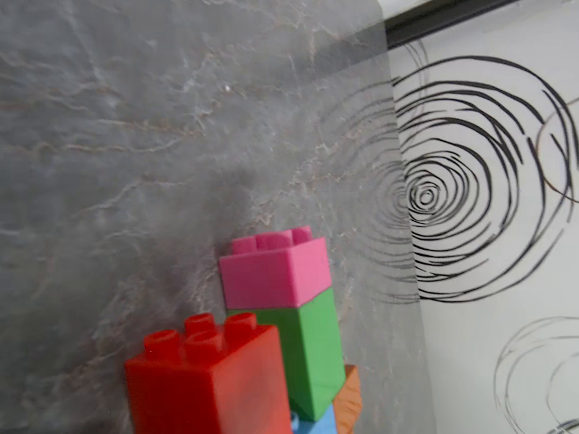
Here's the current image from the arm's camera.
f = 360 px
What depth does the camera see the surface at (388, 290) at? Give it in inches. Just the number. -> 14.3
From the camera, how far is the surface at (46, 316)? Give it in inches. Just the number. -> 2.9
What's the range from the camera to the surface at (71, 98)? Give it in inches. Just the number. -> 3.4
depth check: the surface at (247, 33) vs the surface at (397, 313), which is farther -> surface at (397, 313)
Estimate the camera's range to the surface at (549, 19). Give it in inches. Just the number. -> 18.6
